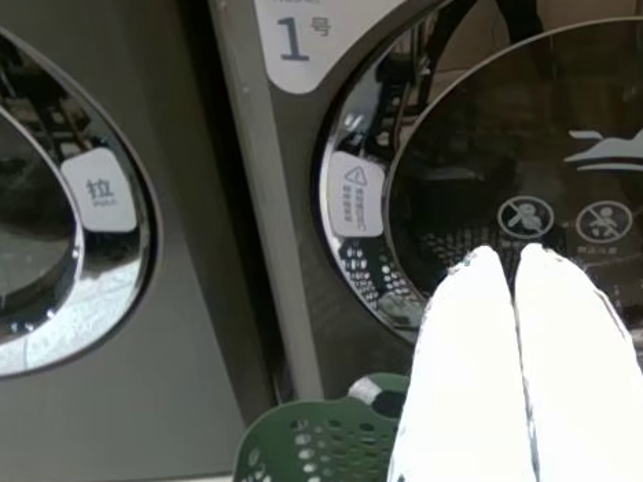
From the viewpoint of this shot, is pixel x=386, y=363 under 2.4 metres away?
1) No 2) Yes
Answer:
2
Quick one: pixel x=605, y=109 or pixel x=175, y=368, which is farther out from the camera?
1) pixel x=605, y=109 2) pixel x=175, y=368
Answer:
2
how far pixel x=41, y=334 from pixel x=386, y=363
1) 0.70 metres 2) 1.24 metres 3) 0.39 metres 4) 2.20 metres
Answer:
3
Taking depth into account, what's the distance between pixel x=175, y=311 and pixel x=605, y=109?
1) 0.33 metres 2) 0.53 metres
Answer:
2
